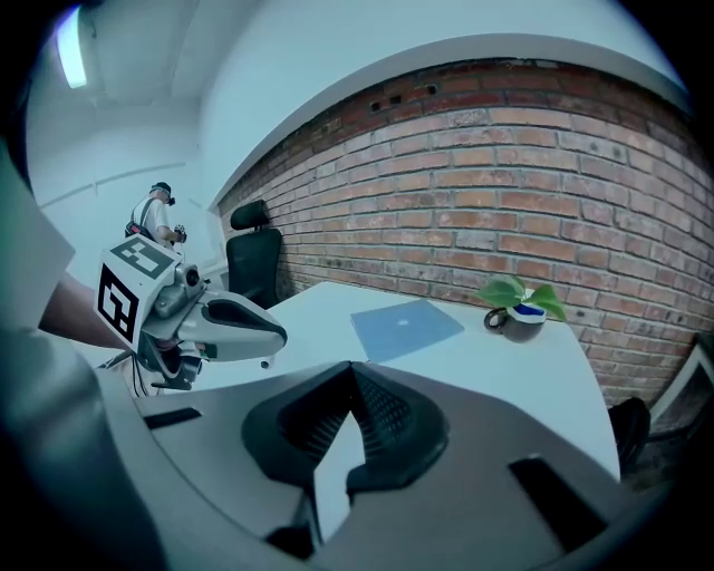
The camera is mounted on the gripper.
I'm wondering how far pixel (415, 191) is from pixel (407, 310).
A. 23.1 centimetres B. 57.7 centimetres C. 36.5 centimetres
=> C.
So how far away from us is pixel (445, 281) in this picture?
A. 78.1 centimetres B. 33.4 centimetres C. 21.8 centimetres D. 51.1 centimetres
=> D.
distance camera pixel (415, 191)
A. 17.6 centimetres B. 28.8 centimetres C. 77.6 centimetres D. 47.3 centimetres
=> D.
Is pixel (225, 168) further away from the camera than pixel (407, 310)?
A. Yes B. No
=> A.
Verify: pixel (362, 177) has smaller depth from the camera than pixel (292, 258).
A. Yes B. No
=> A.
